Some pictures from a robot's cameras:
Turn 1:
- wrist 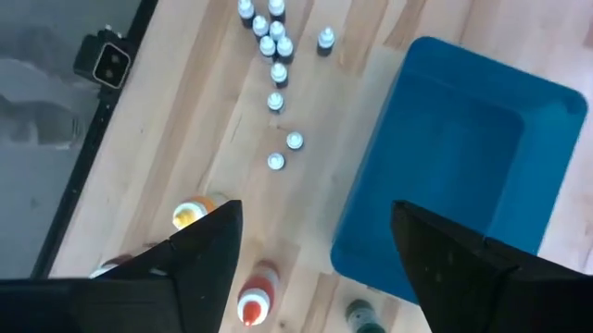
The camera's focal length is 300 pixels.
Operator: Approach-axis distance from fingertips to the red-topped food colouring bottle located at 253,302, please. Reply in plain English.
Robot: Estimated 10.3 centimetres.
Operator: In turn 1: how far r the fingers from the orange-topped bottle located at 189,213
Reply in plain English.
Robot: The fingertips are 18.8 centimetres from the orange-topped bottle located at 189,213.
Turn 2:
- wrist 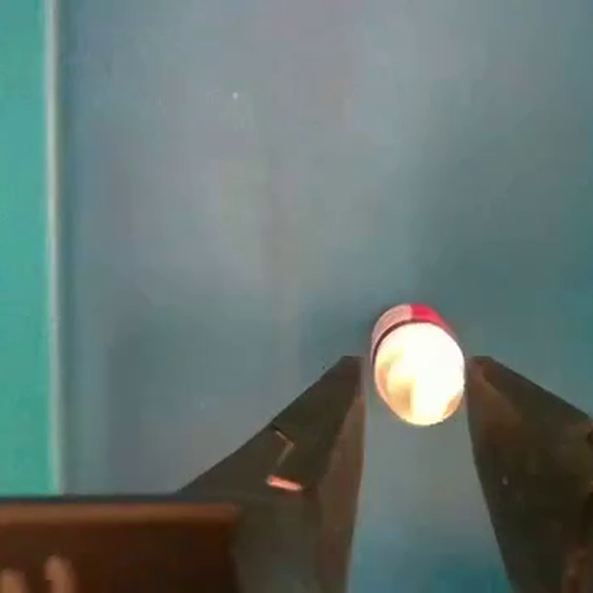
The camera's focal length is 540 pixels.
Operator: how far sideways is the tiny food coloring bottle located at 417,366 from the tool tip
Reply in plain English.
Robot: I'd say 0.3 centimetres left.
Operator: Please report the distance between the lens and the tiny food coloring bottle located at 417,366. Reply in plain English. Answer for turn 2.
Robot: Around 9.5 centimetres.
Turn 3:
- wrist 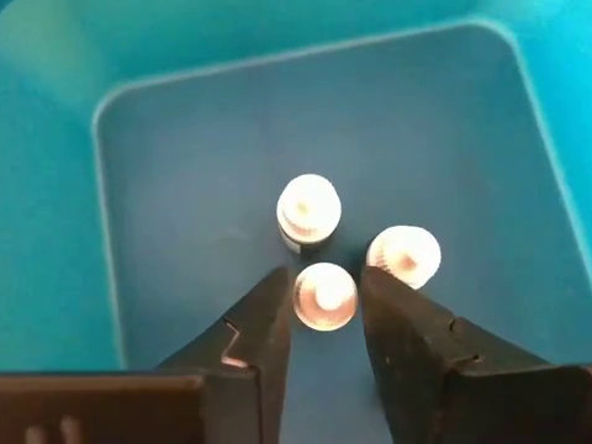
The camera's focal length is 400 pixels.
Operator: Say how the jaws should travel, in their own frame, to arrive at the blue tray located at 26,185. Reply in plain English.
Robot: 8.6 centimetres left, 2.6 centimetres up and 1.2 centimetres forward in the hand's frame.
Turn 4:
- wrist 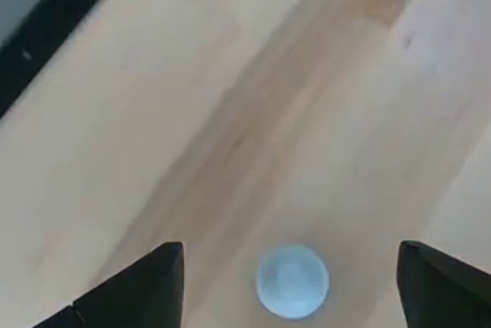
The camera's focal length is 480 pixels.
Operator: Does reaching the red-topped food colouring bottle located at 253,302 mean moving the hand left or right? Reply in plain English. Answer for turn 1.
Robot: Left.
